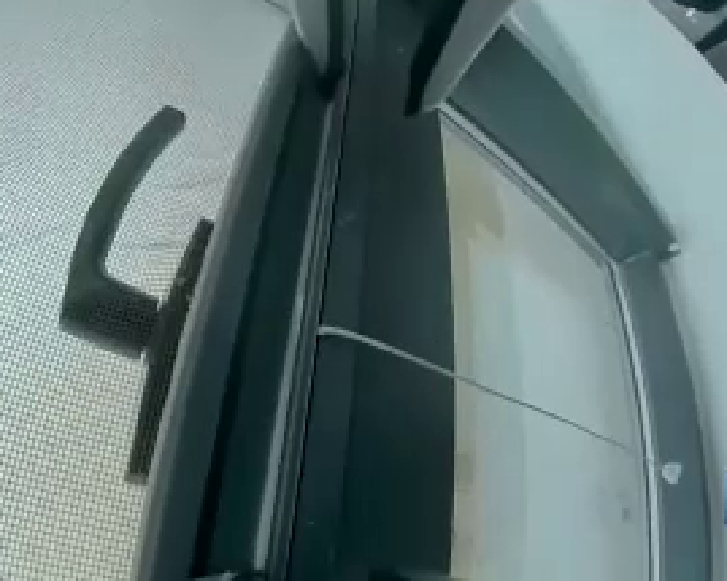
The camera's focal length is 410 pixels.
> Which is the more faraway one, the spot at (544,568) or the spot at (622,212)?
The spot at (622,212)
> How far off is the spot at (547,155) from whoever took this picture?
Approx. 20.7 inches
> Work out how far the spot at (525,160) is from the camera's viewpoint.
Approx. 21.0 inches
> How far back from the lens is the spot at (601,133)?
Approx. 19.5 inches
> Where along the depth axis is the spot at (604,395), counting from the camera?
Approx. 20.4 inches
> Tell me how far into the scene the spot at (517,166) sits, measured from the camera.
Approx. 21.1 inches
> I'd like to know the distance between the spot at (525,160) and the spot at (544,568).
Approx. 19.1 inches
